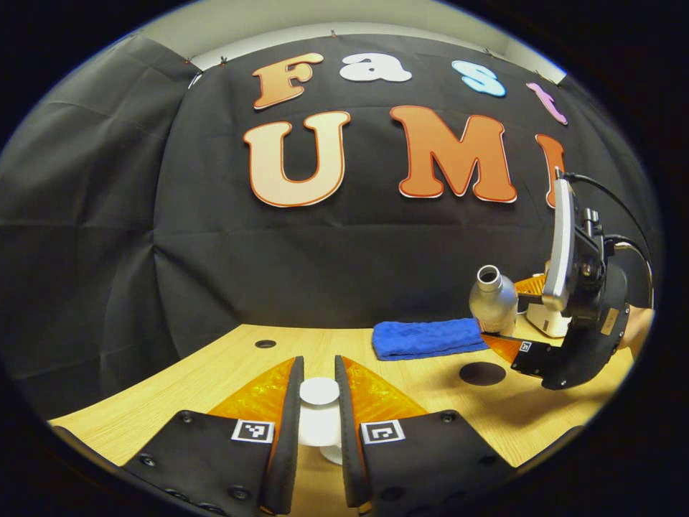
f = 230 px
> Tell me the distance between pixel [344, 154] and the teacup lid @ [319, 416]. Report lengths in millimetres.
634 mm
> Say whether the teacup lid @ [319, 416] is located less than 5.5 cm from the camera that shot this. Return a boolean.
false
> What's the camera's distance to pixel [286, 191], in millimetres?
598 mm
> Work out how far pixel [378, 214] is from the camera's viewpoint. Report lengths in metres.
0.589 m
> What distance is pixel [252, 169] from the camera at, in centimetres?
59.7 cm
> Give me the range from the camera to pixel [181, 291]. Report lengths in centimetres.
60.9 cm
